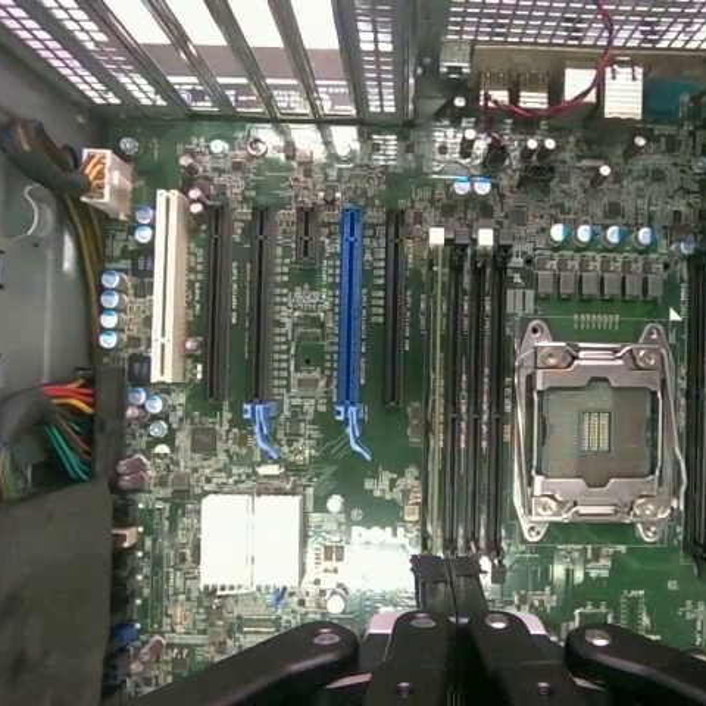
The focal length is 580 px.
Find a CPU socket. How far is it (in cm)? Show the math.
Pixel: (594, 440)
Endpoints: (598, 520), (600, 342)
Size in the image = √((600 − 598)² + (520 − 342)²) = 178 px
Physical size ≈ 8.3 cm
Distance = focal length × physical size / size in the image = 580 × 8.3 / 178 = 27.0 cm
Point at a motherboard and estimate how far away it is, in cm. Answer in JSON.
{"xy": [461, 337], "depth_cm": 27.2}
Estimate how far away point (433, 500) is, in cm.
27.0
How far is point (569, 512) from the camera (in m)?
0.270
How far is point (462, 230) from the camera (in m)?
0.256
